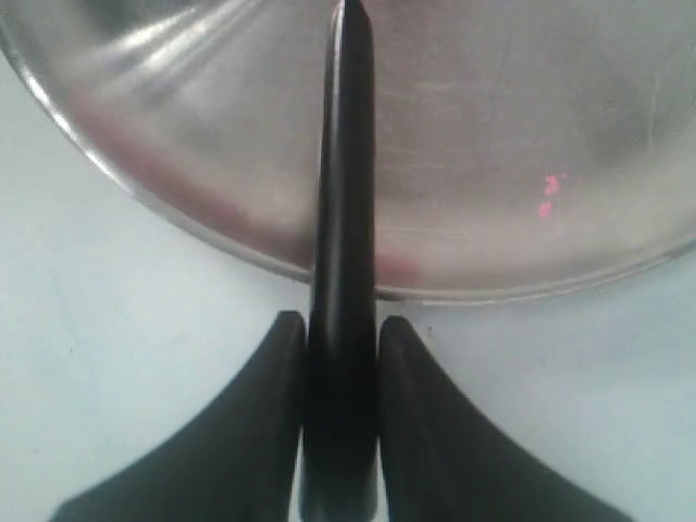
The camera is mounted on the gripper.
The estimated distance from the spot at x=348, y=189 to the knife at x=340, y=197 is 0.1 inches.
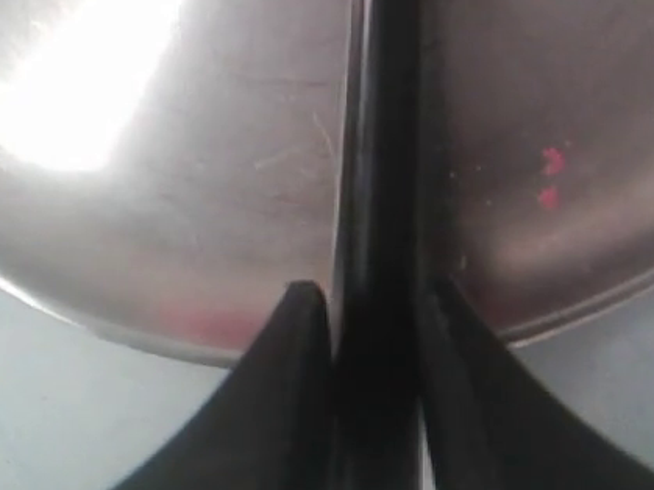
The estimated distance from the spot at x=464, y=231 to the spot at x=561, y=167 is 0.8 inches.
